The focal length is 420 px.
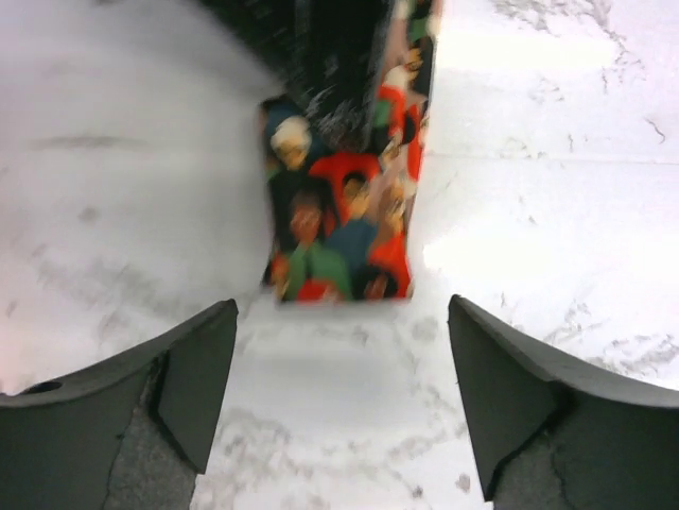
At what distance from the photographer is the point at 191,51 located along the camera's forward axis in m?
0.16

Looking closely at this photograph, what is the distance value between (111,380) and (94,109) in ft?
0.43

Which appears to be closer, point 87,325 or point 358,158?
point 358,158

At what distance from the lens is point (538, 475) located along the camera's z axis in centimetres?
8.0

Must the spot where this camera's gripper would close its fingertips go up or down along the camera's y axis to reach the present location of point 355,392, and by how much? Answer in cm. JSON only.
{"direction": "down", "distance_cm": 4.7}

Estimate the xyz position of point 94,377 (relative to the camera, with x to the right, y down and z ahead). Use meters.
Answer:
(-0.049, 0.024, 0.081)

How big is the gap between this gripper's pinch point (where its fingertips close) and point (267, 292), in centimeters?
5.1

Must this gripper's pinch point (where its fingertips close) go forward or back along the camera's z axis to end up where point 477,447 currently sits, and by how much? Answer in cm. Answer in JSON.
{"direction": "back", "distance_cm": 3.3}

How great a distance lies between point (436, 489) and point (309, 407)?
0.275 feet

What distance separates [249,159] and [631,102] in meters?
0.16

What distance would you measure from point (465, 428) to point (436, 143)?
14.0cm

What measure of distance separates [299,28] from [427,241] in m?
0.10

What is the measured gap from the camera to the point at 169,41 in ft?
0.52

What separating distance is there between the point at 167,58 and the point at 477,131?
12.7 cm

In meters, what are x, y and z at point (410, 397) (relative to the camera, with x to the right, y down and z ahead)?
(0.031, 0.069, 0.204)

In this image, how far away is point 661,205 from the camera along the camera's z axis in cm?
18.0

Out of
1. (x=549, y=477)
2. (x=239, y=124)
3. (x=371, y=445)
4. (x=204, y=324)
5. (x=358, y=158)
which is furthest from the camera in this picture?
(x=371, y=445)

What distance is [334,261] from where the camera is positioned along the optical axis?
0.471 ft

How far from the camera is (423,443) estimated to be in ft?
0.69

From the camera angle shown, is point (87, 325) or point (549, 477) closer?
point (549, 477)

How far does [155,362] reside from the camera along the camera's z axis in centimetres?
8.9

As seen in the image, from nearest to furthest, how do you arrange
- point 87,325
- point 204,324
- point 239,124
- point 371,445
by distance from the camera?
point 204,324 < point 239,124 < point 87,325 < point 371,445

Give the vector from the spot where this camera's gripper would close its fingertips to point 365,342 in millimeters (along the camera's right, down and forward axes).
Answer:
(11, 22, 46)

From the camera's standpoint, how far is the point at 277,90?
0.16 metres

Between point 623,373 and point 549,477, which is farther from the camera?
point 623,373

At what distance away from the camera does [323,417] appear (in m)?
0.21

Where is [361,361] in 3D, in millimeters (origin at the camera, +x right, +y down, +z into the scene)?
(7, 50, 198)
